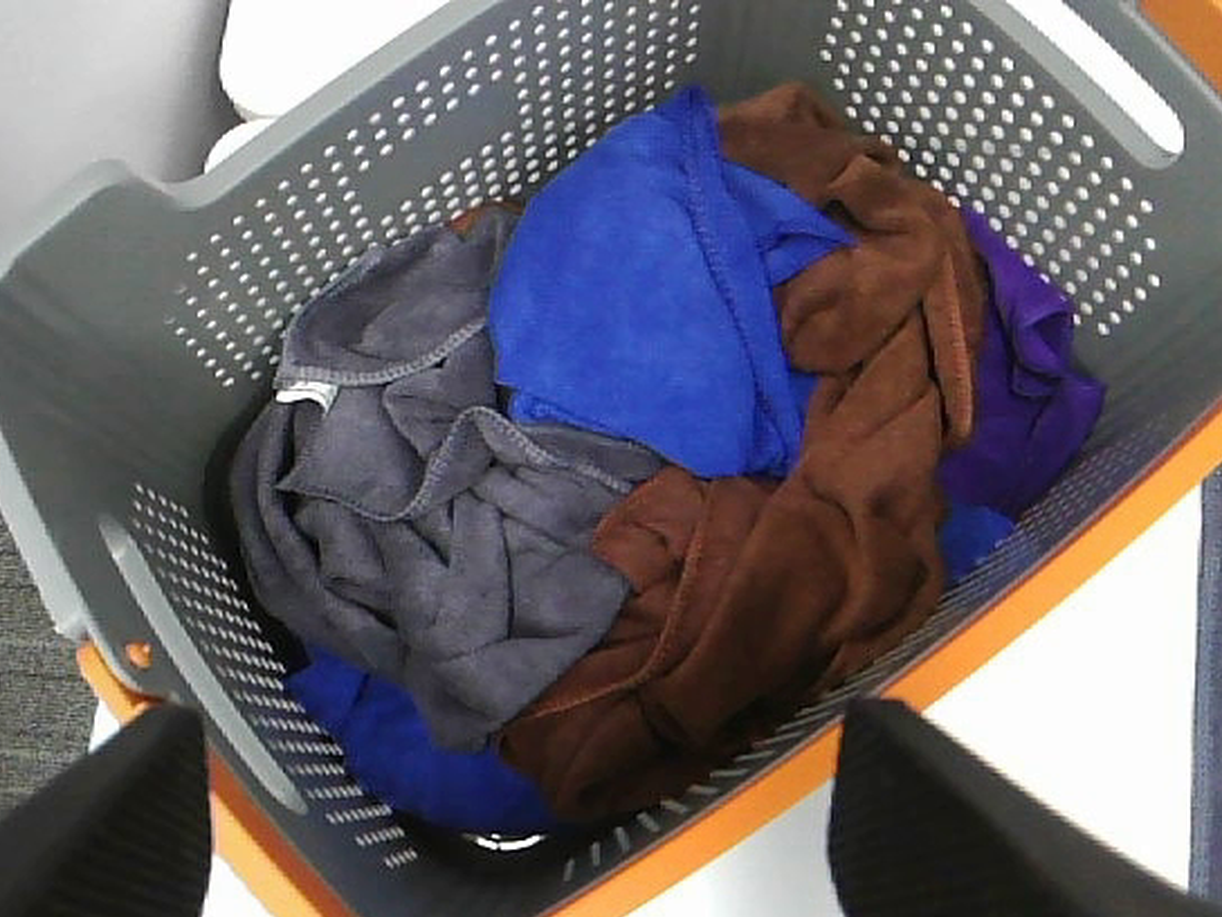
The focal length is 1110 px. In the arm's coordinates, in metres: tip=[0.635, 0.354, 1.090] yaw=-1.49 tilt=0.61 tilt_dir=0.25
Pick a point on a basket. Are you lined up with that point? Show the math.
Basket: pixel (113, 331)
Spot straight below the gripper: (588, 766)
Gap right in the image ~ -0.163 m
Gap up in the image ~ 0.145 m
Image right, in the arm's axes = (cos(yaw), sin(yaw)) = (cos(-1.49), sin(-1.49)) = (0.081, -0.997)
Image up, in the arm's axes = (-sin(yaw), cos(yaw)) = (0.997, 0.081)
Move = gap right * image right + gap up * image up = -0.163 * (0.081, -0.997) + 0.145 * (0.997, 0.081) = (0.131, 0.174) m
New position = tip + move = (0.635, 0.354) + (0.131, 0.174) = (0.766, 0.528) m
Distance to move = sqrt(0.131**2 + 0.174**2) = 0.218 m
Lined up (within 0.02 m)? 0.218 >= 0.02, so no
